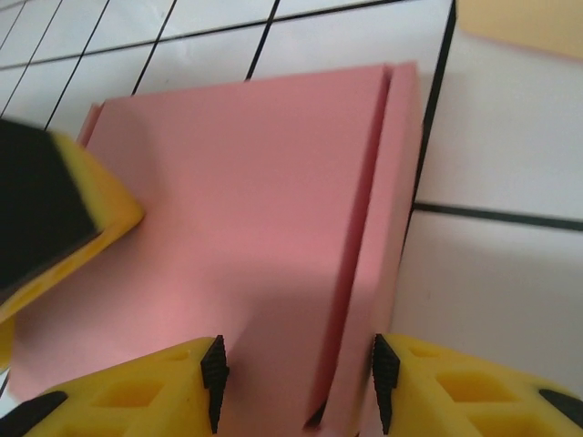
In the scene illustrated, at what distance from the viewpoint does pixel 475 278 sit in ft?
0.373

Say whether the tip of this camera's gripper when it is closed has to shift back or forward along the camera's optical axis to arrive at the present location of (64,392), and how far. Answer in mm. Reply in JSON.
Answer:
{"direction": "back", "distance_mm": 30}

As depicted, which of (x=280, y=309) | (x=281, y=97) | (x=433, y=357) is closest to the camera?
(x=433, y=357)

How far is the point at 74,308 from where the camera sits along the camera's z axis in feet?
0.442

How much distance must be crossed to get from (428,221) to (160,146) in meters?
0.103

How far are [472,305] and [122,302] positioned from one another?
0.375 feet

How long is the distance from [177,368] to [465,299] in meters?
0.088

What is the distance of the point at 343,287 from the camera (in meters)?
0.092

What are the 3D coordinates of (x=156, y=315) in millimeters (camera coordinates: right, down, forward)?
(-43, 29, 113)

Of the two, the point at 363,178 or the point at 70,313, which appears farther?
the point at 70,313

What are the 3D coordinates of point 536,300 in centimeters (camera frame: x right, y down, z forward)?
(7.2, 2.3, 10.4)

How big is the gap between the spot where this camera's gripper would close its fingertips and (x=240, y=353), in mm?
17

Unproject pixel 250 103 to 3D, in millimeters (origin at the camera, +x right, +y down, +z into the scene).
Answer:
(-14, -40, 122)

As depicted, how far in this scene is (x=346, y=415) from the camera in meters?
0.086

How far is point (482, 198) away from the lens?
0.121m

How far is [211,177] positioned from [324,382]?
72 millimetres

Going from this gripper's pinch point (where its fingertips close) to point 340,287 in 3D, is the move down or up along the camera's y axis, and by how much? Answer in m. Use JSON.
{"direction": "up", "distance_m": 0.018}

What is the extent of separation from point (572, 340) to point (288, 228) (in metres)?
0.084

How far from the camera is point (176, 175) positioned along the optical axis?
12.8 centimetres

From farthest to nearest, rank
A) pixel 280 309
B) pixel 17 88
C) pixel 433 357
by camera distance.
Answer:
pixel 17 88
pixel 280 309
pixel 433 357

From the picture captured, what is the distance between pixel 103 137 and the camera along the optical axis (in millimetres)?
160

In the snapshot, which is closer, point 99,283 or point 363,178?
point 363,178

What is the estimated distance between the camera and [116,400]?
0.069 metres

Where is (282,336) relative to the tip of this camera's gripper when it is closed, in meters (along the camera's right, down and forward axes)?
(-0.004, -0.005, 0.000)

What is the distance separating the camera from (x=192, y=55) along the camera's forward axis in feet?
0.749

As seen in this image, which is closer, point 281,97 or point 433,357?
point 433,357

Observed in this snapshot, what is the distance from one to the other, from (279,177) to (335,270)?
3.4 cm
